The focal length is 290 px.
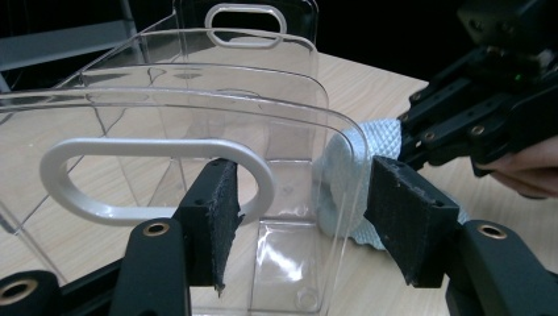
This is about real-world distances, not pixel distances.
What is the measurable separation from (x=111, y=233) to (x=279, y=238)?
134mm

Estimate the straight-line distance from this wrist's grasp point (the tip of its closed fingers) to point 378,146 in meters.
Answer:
0.067

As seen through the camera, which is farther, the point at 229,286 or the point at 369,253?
the point at 369,253

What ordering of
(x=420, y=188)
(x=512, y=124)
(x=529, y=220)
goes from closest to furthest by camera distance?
(x=420, y=188), (x=512, y=124), (x=529, y=220)

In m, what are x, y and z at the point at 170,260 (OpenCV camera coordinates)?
(-0.020, 0.019, 0.052)

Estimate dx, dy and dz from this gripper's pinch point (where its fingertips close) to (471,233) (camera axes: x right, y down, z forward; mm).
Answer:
(33, 9, -51)

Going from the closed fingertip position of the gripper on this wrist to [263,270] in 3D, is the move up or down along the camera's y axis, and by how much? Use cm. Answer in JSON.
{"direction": "down", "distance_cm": 7.2}

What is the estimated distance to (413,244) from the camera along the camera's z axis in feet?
0.243

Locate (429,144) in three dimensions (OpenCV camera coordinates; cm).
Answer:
(8.0, -0.7, 15.2)

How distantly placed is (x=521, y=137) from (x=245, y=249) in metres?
0.181

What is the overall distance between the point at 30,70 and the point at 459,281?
2400 mm

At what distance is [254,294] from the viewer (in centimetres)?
18.9

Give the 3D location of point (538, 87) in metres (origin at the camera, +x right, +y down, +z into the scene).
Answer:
(0.125, -0.034, 0.136)

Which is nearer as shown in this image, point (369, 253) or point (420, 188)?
point (420, 188)

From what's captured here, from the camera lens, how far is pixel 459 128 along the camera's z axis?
146 mm

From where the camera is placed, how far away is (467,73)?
0.562ft

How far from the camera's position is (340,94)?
0.430 m

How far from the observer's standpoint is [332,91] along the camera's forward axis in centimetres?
43.7

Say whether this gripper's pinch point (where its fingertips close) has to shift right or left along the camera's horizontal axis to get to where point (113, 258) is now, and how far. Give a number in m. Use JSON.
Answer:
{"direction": "left", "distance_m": 0.131}

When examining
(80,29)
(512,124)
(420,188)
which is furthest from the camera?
(80,29)

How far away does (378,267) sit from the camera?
0.683 feet

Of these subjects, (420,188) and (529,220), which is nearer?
(420,188)

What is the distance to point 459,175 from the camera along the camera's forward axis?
0.290 meters

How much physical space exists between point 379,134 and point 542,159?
0.085 metres

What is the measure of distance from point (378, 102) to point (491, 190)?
0.190 m

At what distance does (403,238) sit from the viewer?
7.9 cm

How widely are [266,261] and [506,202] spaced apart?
228 millimetres
